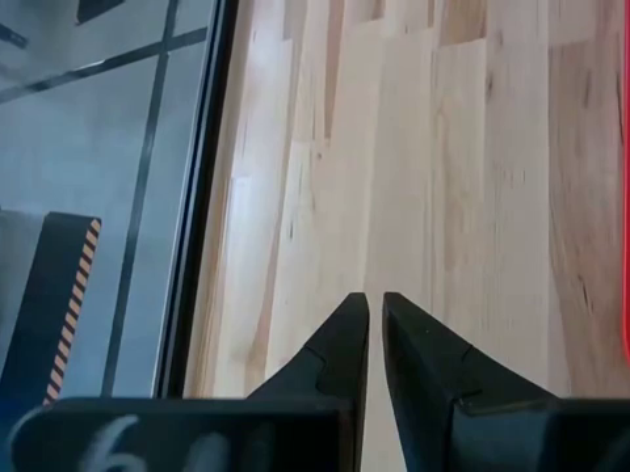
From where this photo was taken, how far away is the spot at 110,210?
215.5 centimetres.
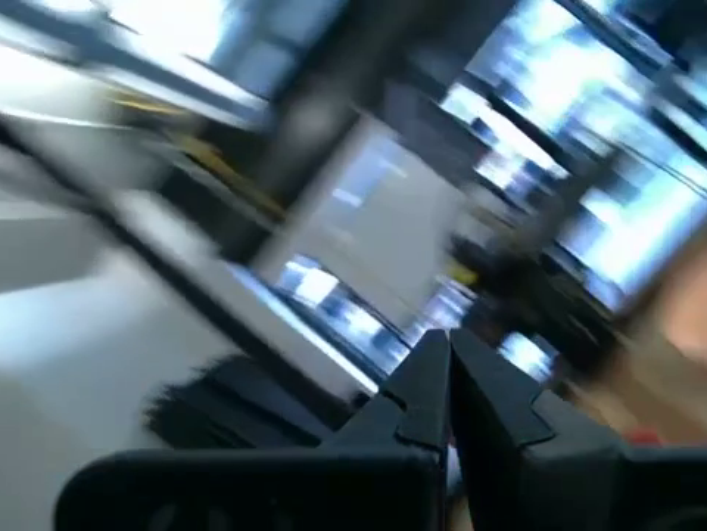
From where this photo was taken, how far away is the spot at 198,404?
238.7 centimetres.
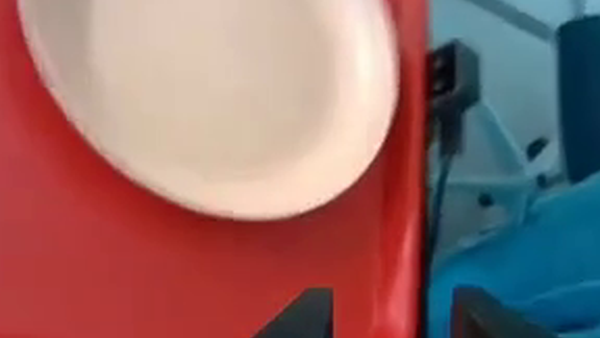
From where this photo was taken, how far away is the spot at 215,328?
40.0 centimetres.
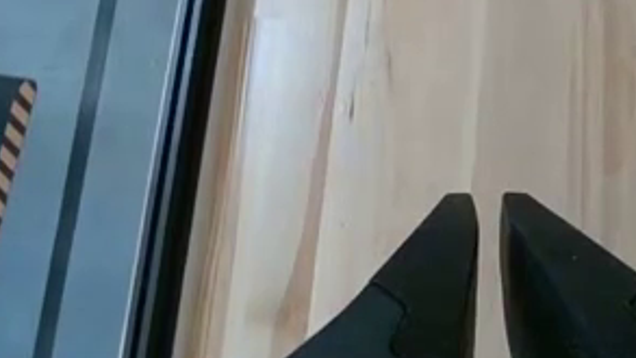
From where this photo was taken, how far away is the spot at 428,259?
8.1 centimetres.
